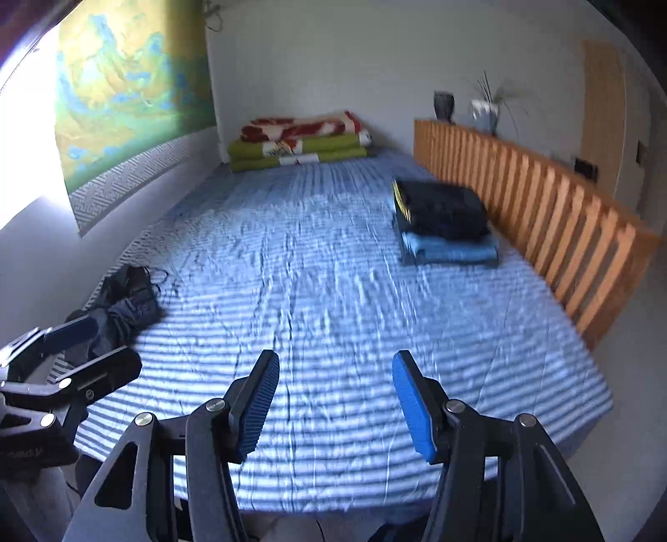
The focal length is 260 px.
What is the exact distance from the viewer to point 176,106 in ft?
3.254

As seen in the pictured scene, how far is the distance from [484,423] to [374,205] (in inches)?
33.70

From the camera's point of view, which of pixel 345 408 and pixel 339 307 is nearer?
pixel 345 408

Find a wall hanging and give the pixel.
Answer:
(125,92)

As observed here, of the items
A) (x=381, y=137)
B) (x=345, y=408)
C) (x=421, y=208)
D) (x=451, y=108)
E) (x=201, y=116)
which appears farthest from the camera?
(x=381, y=137)

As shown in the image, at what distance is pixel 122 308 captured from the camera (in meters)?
0.441

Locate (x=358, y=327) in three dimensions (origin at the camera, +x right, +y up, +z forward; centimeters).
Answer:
(4.4, -6.7, 45.1)

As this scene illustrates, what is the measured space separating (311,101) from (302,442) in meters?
2.058

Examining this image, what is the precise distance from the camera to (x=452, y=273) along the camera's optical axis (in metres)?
0.542

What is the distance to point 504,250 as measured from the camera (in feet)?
1.977

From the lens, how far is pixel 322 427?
0.316 metres

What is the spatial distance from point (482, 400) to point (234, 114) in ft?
7.186

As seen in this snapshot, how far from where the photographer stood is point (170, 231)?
881 mm

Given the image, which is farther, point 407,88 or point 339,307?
point 407,88

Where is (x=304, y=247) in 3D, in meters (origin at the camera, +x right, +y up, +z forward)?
(-0.076, 0.112, 0.671)

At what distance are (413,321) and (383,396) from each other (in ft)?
0.519

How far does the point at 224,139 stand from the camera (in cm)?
166.5

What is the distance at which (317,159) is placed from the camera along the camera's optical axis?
142.5cm
